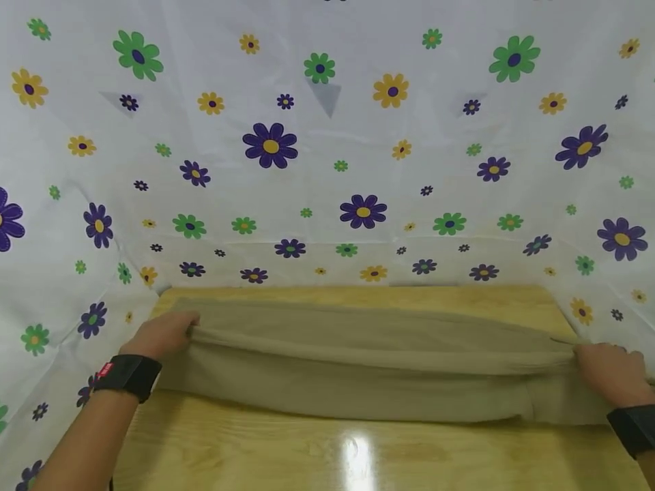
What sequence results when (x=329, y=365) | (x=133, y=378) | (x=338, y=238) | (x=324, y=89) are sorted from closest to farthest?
(x=133, y=378) → (x=324, y=89) → (x=329, y=365) → (x=338, y=238)

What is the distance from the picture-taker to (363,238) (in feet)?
2.59

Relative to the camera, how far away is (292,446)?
0.61m

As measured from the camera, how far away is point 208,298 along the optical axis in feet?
2.90

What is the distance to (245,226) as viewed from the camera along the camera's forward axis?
76.9 cm

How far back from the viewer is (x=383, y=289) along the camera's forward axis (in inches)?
35.82

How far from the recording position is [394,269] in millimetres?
871

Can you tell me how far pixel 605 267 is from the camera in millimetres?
683

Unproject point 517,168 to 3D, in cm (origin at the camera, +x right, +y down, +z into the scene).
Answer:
(37.9, -17.0, 67.1)

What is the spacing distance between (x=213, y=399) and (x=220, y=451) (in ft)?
0.34

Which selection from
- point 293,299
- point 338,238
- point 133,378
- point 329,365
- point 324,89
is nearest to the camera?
point 133,378

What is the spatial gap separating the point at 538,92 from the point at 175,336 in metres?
0.75

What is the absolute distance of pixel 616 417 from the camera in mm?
427

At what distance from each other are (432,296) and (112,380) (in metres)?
0.69

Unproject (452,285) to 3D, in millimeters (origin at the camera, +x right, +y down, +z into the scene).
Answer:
(332, 118, 905)

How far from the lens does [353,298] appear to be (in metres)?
0.89

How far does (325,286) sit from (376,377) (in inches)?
13.41

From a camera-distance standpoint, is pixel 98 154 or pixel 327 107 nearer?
pixel 327 107

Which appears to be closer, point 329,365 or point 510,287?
point 329,365

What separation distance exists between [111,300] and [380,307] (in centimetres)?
57.6

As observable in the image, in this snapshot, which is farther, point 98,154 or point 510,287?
point 510,287

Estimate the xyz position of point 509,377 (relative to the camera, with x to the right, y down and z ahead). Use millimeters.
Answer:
(319, 257, 593)

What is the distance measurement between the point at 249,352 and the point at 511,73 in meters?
0.69
